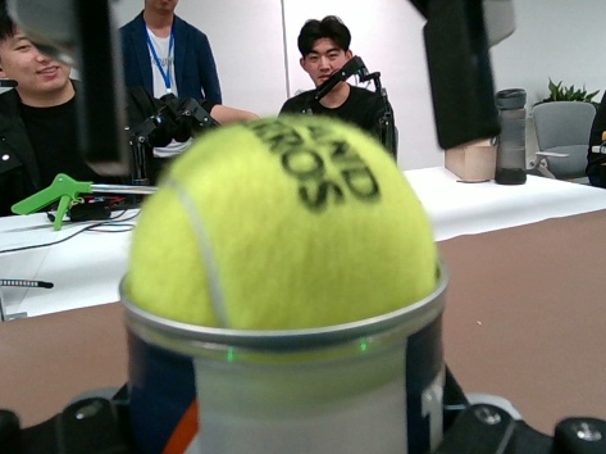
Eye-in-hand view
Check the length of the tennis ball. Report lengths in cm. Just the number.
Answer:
6.0
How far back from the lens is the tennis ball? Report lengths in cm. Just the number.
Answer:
8.8
